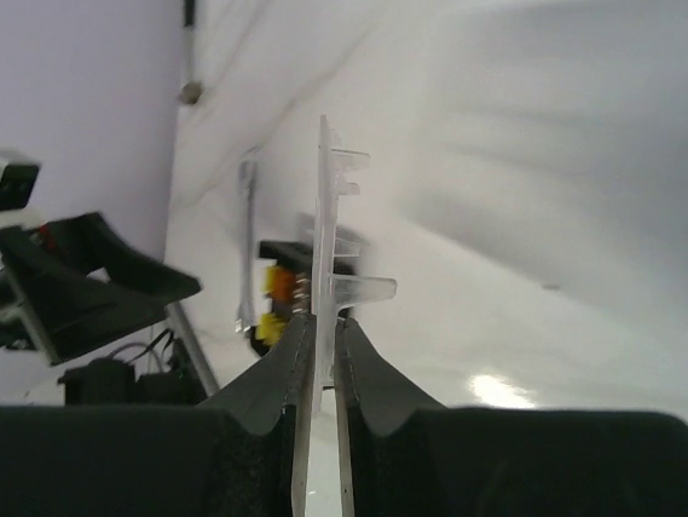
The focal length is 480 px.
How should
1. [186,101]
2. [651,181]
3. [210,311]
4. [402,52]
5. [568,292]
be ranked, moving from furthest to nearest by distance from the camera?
[186,101] > [210,311] > [402,52] > [568,292] > [651,181]

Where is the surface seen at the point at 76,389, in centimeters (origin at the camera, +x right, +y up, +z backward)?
(-32.0, -15.6, -55.4)

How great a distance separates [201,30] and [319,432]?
568 mm

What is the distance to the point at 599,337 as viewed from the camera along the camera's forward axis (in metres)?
0.168

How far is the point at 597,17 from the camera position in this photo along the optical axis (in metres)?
0.171

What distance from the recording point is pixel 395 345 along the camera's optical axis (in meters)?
0.266

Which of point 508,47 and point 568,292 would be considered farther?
point 508,47

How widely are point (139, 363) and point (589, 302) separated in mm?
719

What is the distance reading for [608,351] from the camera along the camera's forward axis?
165 mm

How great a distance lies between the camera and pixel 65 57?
2.256ft

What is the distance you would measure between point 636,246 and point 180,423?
166mm

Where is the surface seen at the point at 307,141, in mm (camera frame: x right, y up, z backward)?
(-28, 89, -363)

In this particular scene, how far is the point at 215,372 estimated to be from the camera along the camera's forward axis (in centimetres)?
58.4

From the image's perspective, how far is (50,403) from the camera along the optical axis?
542 mm

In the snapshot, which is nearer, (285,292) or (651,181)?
(651,181)

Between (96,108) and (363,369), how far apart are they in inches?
30.89

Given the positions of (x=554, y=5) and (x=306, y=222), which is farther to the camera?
(x=306, y=222)

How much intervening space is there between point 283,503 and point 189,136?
0.713 metres

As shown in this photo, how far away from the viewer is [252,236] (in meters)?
0.466

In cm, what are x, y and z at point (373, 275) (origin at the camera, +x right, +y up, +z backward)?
(1.7, -1.0, -28.7)

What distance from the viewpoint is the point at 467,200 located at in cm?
22.3

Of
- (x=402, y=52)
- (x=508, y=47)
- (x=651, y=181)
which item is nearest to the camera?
(x=651, y=181)

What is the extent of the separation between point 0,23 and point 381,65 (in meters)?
0.647
